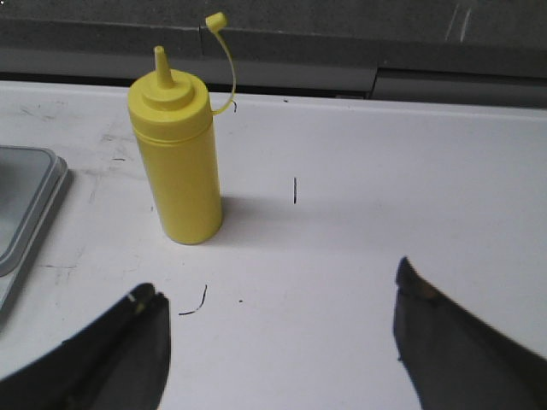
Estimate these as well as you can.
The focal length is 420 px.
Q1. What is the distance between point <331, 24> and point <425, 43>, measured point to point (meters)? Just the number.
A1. 0.113

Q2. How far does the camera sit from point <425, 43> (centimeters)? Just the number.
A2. 49.6

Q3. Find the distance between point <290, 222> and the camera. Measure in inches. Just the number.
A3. 17.4

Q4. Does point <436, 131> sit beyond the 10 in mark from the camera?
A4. Yes.

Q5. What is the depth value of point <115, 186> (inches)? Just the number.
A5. 18.3

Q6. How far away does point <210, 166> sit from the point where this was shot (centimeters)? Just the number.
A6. 35.4

